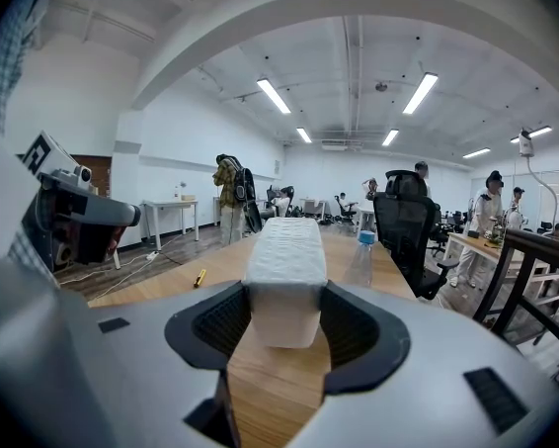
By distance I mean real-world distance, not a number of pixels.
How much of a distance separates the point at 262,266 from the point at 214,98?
13.468 ft

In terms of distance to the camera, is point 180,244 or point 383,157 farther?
point 383,157

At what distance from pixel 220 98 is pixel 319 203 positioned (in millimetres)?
4422

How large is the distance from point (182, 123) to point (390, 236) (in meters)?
3.567

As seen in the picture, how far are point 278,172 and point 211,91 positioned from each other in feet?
12.634

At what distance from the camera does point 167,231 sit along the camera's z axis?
8.480ft

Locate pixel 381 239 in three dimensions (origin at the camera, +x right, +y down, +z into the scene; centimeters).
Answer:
(78.0, 13.2, 100.8)

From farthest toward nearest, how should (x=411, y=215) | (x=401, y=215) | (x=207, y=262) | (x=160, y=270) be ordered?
(x=160, y=270) > (x=401, y=215) > (x=411, y=215) > (x=207, y=262)

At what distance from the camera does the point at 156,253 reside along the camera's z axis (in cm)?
189.3

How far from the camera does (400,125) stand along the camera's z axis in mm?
3312

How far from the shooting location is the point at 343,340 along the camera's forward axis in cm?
6.6

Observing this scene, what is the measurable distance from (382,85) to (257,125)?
3.719 meters

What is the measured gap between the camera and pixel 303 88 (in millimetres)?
2593

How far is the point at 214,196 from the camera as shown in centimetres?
348.5

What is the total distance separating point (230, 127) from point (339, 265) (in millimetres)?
4058

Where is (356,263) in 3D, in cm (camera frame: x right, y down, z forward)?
(14.8, 7.9, 26.9)

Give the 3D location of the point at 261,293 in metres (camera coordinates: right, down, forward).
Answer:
(-0.010, 0.039, 0.081)

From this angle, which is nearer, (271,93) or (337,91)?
(271,93)

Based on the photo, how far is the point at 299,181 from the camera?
590.3 centimetres

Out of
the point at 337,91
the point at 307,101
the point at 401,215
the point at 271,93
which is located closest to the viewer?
the point at 401,215

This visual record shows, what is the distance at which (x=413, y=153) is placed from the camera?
3839mm

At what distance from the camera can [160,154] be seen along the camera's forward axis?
206.6 centimetres

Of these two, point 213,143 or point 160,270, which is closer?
point 160,270
